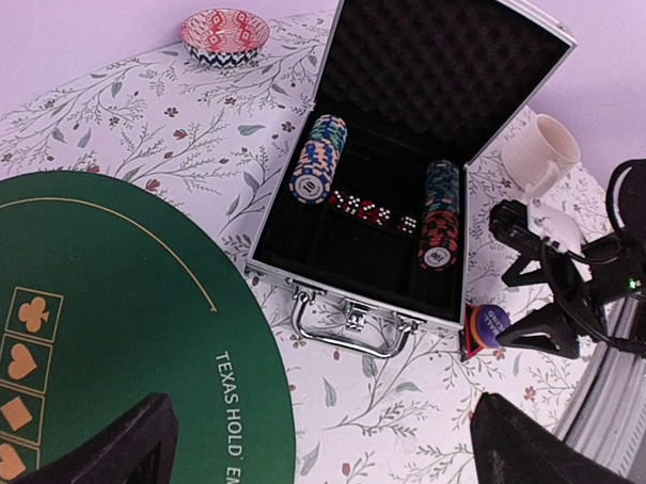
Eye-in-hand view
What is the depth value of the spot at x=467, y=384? ~0.320 m
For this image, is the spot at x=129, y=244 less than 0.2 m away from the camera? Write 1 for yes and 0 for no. 0
